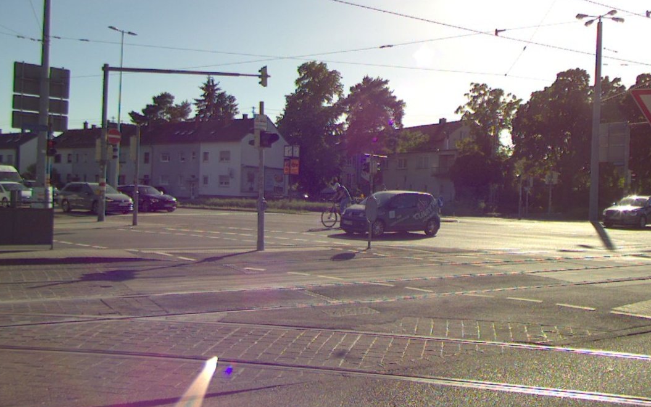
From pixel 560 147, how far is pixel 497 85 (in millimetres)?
9427

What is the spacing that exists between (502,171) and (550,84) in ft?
31.6

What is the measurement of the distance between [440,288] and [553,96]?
52.2 metres

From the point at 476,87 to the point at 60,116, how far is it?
48352 millimetres

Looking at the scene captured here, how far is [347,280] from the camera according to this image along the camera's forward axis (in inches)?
398

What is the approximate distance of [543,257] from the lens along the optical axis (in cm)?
1433

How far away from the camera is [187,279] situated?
9.76m

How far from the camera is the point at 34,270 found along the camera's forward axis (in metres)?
10.3

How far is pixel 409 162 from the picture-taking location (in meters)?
78.8

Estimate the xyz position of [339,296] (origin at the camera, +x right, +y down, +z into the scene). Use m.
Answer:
(0.21, 1.26, 8.67)

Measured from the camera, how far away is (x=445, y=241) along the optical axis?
18.0 metres

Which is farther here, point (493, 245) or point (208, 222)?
point (208, 222)

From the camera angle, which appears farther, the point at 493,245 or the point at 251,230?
the point at 251,230

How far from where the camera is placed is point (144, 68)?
25.2 metres

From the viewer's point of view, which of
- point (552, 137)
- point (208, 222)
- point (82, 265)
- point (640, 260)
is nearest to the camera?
point (82, 265)

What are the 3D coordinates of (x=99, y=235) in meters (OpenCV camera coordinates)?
(-6.09, 0.83, 16.59)

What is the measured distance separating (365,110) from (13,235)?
66.6 meters

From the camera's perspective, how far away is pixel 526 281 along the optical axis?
10306mm

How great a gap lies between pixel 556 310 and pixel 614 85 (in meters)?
66.1

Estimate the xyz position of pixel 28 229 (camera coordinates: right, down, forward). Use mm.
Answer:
(-6119, 506, 12706)

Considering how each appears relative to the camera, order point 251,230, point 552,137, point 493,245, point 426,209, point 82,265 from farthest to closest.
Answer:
point 552,137
point 426,209
point 251,230
point 493,245
point 82,265

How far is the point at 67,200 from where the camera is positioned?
30.6m

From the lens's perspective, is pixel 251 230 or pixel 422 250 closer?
pixel 422 250
